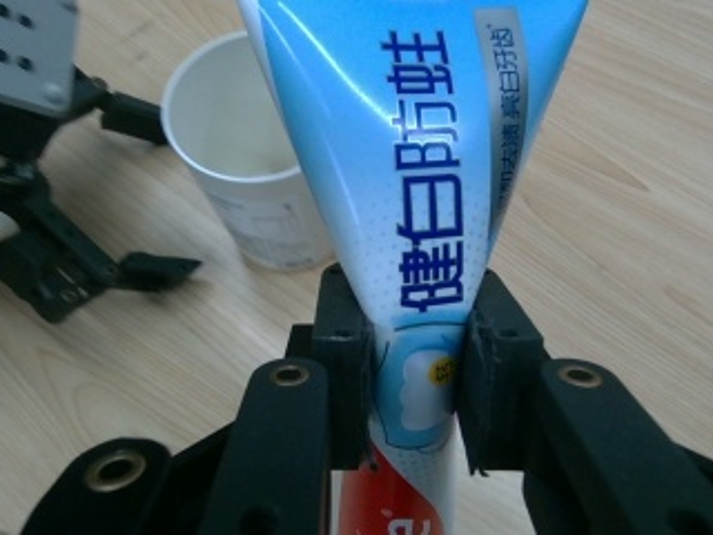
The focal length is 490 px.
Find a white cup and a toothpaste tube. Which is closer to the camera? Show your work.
White cup: pixel (223, 128), depth ≈ 23.0 cm
Toothpaste tube: pixel (413, 81), depth ≈ 7.2 cm
Comparison: 7.2 < 23.0
Closer to the camera: toothpaste tube
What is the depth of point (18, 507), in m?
0.22
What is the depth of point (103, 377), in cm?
24.2
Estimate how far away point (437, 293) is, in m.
0.08
